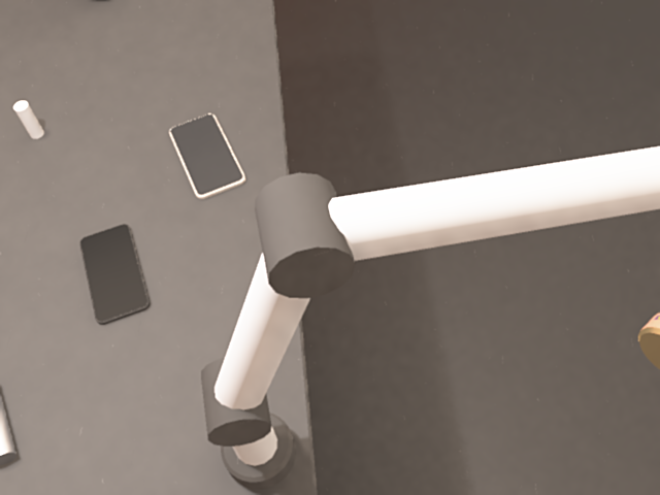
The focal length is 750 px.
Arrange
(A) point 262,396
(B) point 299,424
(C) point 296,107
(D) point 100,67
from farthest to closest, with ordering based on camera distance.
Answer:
1. (C) point 296,107
2. (D) point 100,67
3. (B) point 299,424
4. (A) point 262,396

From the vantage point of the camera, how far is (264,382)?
680mm

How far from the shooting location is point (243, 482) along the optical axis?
33.00 inches

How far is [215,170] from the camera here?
44.58 inches

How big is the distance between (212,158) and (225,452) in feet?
1.568

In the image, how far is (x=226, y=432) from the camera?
0.725 metres

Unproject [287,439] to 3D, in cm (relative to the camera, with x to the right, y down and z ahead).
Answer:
(-4.9, 21.9, 85.2)

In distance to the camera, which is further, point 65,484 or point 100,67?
point 100,67

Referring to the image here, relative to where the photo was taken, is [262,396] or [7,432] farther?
[7,432]

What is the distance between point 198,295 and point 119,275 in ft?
0.388

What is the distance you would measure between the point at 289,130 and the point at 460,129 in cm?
51.9

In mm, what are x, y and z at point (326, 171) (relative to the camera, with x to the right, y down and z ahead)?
(-11, -222, 2190)

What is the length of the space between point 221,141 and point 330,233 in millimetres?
684

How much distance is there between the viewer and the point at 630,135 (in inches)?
85.24

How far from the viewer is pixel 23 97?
1279 millimetres

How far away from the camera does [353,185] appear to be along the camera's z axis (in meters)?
2.152

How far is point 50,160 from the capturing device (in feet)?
3.895
